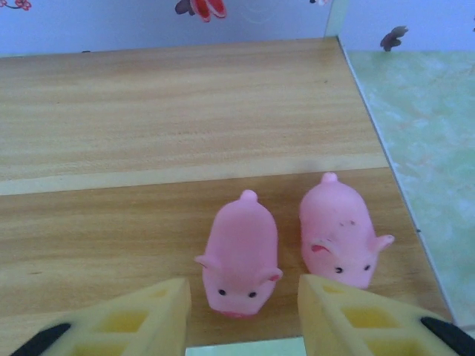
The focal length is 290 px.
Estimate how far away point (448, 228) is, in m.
0.310
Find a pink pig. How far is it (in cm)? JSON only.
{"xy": [241, 274], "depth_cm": 10.6}
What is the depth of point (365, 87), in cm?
41.7
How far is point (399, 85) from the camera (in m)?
0.419
